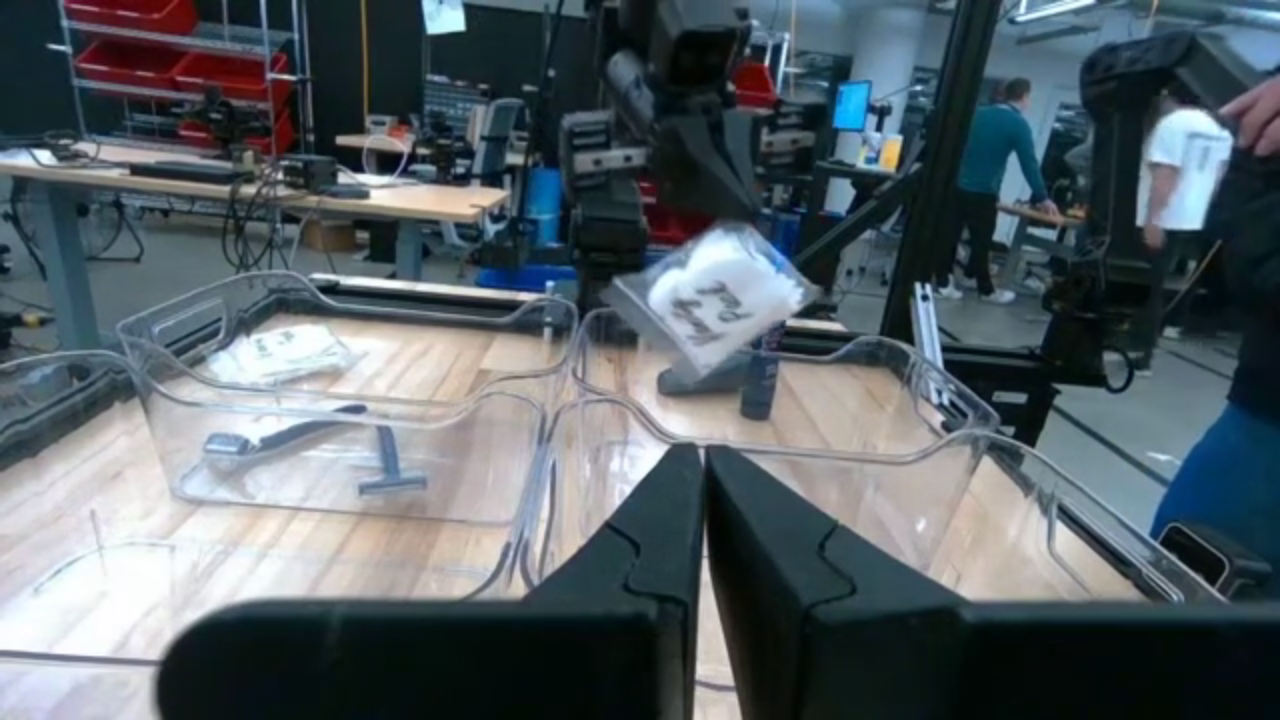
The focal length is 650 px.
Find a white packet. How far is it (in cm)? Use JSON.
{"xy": [705, 301], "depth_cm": 38.9}
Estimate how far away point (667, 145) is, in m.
0.394
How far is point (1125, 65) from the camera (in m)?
0.618
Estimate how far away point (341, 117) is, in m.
3.937
